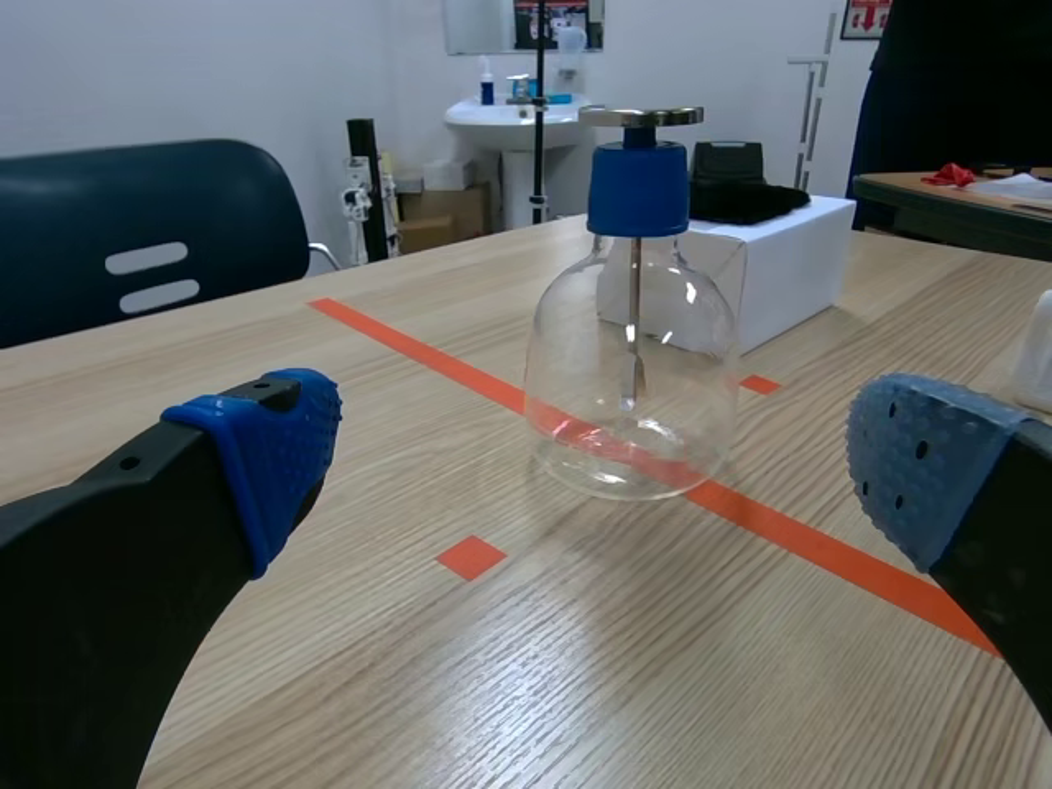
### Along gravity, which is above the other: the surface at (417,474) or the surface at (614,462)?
the surface at (614,462)

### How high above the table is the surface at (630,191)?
12.7cm

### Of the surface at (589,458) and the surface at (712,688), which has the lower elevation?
the surface at (712,688)

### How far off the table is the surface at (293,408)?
12.5cm

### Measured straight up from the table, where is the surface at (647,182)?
13.0cm

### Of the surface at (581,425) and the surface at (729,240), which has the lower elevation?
the surface at (581,425)

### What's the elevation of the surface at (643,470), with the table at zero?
2.5cm

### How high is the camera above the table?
17.2cm

